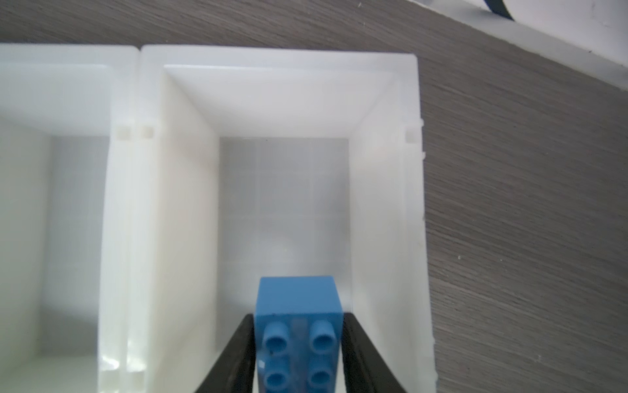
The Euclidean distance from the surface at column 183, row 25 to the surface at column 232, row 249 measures 173 mm.
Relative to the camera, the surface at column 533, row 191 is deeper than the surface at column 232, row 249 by 25 mm.
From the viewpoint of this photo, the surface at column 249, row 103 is 118 mm away.
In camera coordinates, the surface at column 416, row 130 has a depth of 96 mm.
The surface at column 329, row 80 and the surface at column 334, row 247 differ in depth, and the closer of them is the surface at column 329, row 80.
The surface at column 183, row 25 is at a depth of 179 mm.
